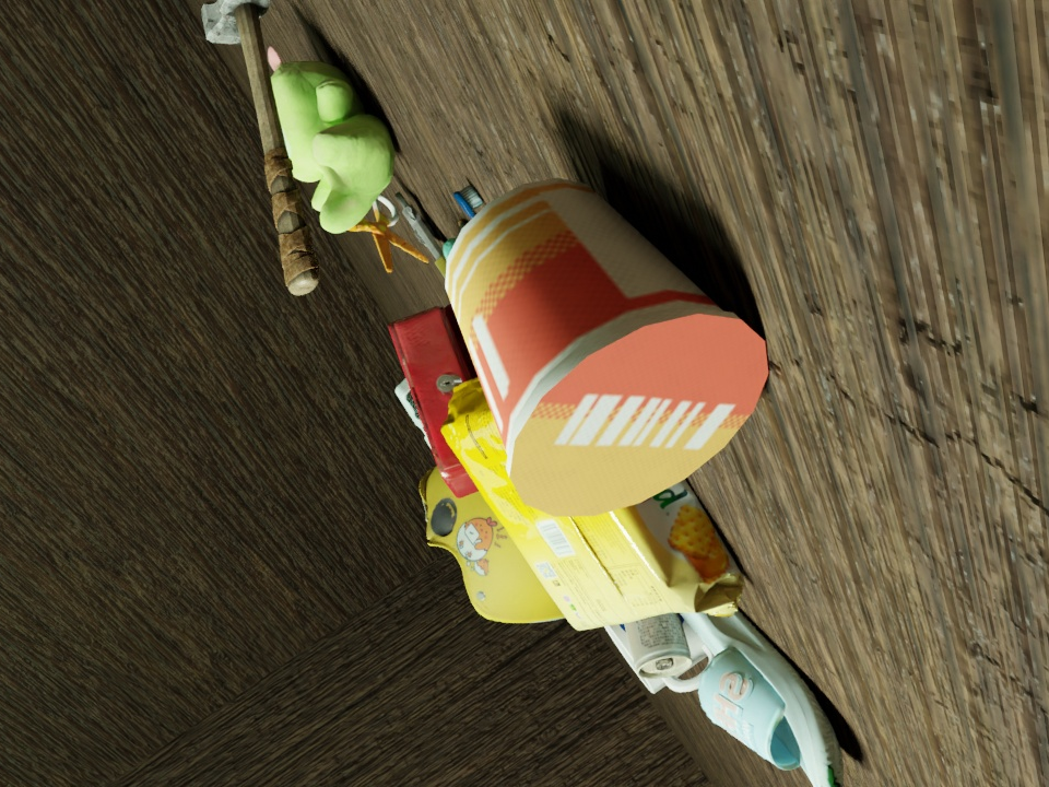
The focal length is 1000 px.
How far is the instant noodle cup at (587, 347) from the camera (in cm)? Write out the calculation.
Edge pixels: (457, 236), (712, 457)
Physical size ≈ 16.0 cm
Apparent size = √((712 - 457)² + (457 - 236)²) = 337 px
Depth = focal length · physical size / apparent size = 1000 · 16.0 / 337 = 47.5 cm
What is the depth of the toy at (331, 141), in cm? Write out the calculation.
Edge pixels: (305, 61), (352, 228)
Physical size ≈ 17.2 cm
Apparent size = √((352 - 305)² + (228 - 61)²) = 173 px
Depth = focal length · physical size / apparent size = 1000 · 17.2 / 173 = 99.4 cm
